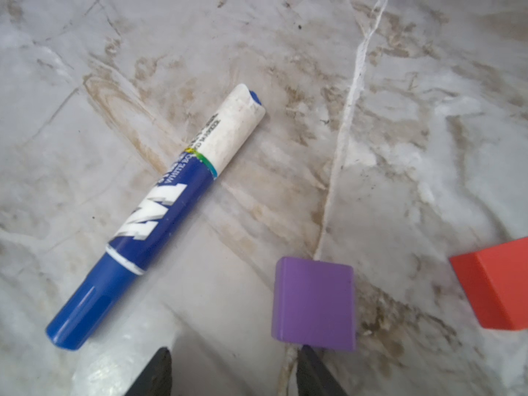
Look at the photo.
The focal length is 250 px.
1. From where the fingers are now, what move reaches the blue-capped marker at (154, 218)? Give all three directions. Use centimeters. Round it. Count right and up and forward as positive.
(-3, 4, 3)
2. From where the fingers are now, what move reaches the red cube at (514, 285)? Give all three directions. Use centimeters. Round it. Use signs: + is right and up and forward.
(11, 2, 2)
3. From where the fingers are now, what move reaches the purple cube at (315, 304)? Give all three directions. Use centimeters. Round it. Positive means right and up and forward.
(3, 2, 1)
